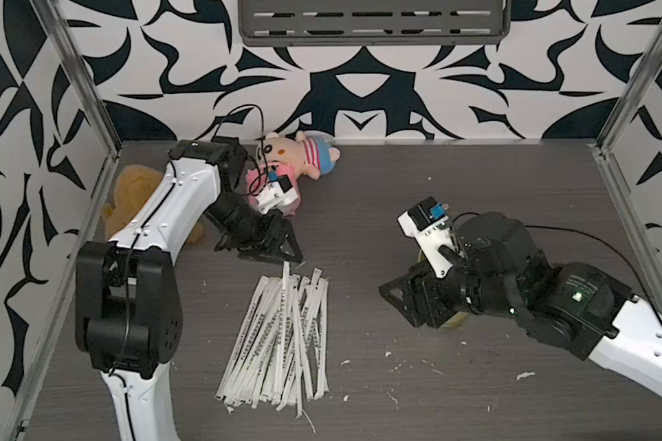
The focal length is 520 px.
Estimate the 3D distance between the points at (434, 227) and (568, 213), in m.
0.632
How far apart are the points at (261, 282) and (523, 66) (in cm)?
71.6
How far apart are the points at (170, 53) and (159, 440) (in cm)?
76.9
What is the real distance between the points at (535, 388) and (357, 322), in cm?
32.1
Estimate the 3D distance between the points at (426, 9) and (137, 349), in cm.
79.9
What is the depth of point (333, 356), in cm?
90.9
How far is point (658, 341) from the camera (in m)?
0.469
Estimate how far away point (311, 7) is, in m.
0.987
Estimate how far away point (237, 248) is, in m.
0.821
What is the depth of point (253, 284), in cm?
98.9
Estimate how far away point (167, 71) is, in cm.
112.1
